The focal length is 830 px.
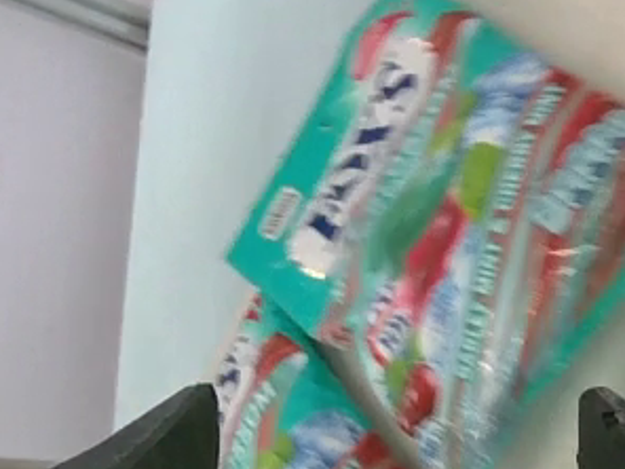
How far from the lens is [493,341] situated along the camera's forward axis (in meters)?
0.229

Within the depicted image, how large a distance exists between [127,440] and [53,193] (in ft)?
2.109

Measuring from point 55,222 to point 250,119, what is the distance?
235mm

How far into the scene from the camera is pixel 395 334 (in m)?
0.267

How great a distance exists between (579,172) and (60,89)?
0.615 meters

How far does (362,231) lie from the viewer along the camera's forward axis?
0.303m

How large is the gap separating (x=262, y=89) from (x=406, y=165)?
0.299 metres

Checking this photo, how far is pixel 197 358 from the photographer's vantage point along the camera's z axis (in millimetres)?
564

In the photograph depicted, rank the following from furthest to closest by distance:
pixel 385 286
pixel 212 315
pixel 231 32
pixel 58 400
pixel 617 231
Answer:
pixel 58 400
pixel 231 32
pixel 212 315
pixel 385 286
pixel 617 231

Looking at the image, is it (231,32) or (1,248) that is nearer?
(231,32)

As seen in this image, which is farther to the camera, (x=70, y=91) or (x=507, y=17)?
(x=70, y=91)

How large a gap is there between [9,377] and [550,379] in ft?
1.785

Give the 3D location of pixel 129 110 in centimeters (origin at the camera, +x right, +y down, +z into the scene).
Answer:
(-16.4, -11.0, 78.7)

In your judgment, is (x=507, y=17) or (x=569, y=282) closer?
(x=569, y=282)

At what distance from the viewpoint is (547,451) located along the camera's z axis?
0.241 metres

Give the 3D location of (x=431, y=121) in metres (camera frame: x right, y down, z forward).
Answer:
(0.041, -0.038, 0.286)

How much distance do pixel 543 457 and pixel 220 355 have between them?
161 mm

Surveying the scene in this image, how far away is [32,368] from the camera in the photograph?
26.80 inches

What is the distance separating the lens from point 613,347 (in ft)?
0.760

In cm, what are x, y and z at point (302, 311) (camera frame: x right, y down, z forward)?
(-0.3, 3.1, 32.9)

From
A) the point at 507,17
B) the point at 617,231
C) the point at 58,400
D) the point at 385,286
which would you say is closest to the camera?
the point at 617,231

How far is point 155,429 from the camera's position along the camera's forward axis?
0.398 feet

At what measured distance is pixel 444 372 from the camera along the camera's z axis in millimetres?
242
